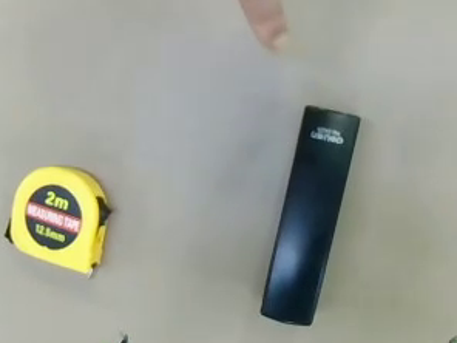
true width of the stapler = 28 mm
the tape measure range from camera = 314 mm
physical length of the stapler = 112 mm
